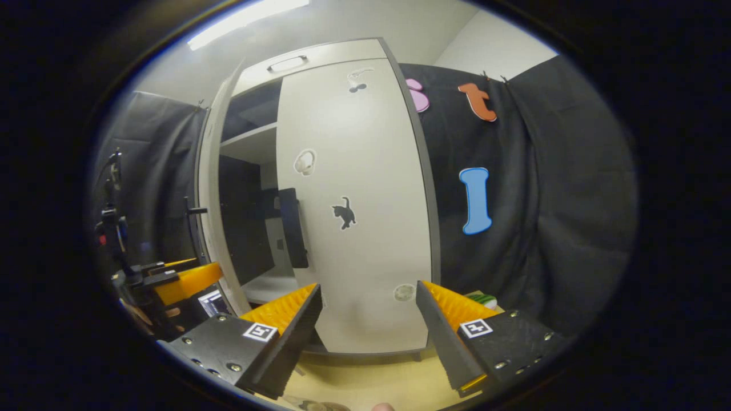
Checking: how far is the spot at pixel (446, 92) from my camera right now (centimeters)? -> 58.8cm
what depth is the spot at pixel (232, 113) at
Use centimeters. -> 38.3cm
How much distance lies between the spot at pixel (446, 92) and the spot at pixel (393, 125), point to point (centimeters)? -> 61.2cm
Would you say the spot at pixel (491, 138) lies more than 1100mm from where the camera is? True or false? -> False
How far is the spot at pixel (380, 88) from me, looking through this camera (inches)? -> 10.9in
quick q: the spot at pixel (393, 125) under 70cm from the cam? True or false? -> True
